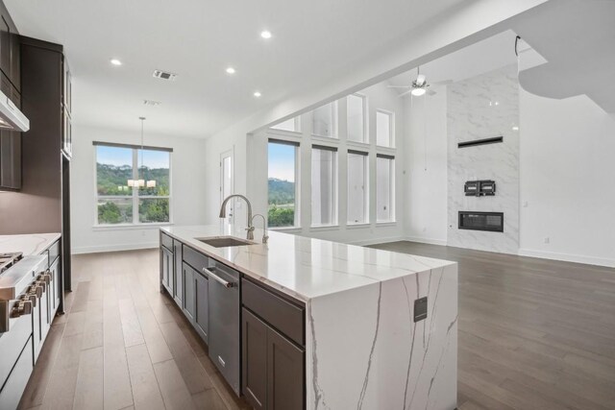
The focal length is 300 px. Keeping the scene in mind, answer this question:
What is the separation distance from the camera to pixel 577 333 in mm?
2750

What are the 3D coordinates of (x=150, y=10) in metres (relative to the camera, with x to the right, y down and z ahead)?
(-1.43, -1.77, 2.77)

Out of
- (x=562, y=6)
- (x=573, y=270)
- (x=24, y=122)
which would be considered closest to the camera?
(x=24, y=122)

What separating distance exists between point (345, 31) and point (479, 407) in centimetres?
331

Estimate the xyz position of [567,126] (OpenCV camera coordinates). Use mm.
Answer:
(5004, -1517, 5867)

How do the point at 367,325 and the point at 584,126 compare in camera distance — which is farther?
the point at 584,126

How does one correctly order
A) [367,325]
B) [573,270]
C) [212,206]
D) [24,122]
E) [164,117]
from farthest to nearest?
[212,206]
[164,117]
[573,270]
[24,122]
[367,325]

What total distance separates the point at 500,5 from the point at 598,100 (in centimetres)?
262

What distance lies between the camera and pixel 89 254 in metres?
6.66

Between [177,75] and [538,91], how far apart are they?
4487 mm

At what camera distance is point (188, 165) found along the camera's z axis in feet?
26.9

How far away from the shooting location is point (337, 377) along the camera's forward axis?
1.24m

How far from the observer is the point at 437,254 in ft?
21.6

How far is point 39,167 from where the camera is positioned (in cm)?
311

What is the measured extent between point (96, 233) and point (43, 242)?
522 centimetres

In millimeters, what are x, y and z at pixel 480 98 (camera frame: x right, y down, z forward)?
(4142, -2547, 7277)

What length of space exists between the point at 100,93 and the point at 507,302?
648cm

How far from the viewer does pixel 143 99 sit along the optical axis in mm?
5133

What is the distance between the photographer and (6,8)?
268 centimetres

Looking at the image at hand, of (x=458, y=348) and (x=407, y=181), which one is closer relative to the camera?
(x=458, y=348)

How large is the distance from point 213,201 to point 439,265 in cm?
694

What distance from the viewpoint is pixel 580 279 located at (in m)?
4.53

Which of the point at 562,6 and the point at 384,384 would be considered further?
the point at 562,6
